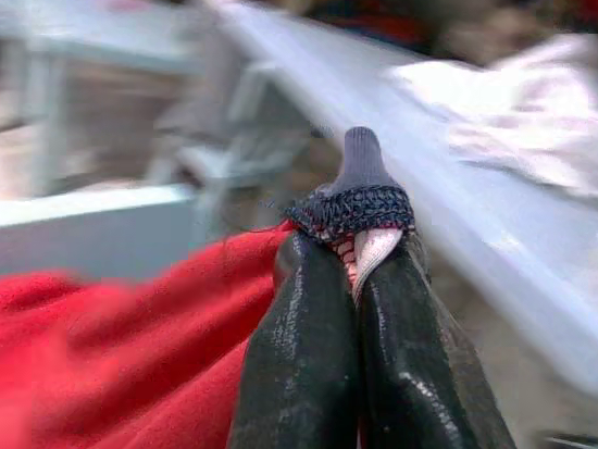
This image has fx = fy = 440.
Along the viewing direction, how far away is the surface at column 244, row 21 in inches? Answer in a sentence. It's 30.5 inches away.
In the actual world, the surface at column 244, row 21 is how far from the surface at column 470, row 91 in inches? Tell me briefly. Estimated: 16.1 inches.
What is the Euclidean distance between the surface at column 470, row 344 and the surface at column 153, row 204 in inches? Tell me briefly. Approximately 14.2 inches.
